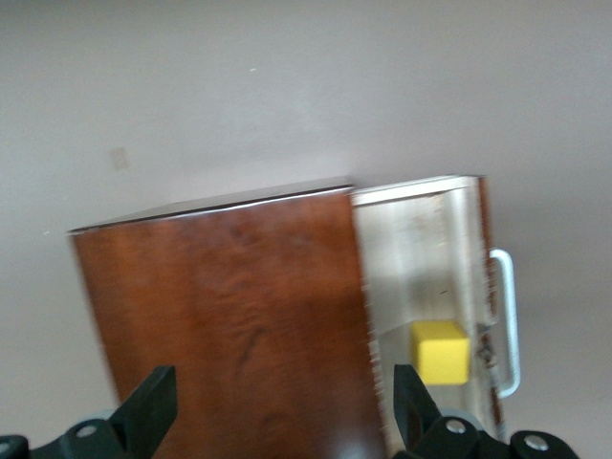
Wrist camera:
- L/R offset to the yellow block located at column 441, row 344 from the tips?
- right 14.3cm
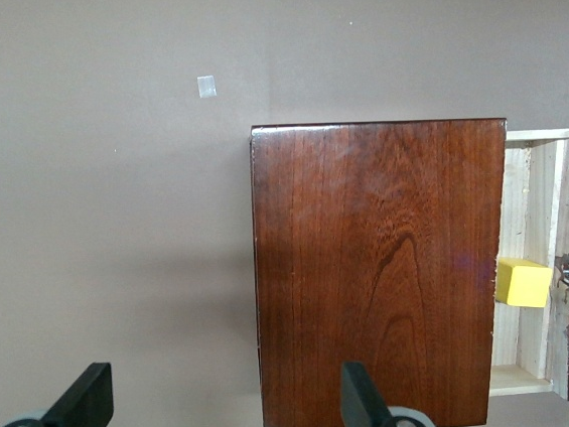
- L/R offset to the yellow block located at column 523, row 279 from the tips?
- right 33.1cm
